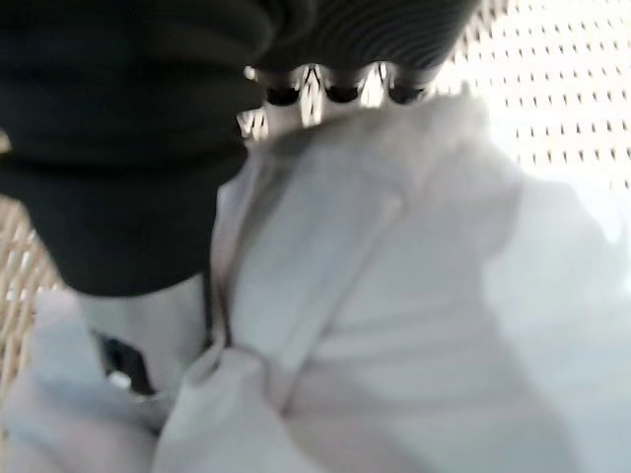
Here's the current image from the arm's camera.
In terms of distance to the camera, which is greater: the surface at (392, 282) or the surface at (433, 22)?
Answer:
the surface at (392, 282)
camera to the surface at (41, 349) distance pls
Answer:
4.8 in
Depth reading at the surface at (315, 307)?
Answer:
4.7 in
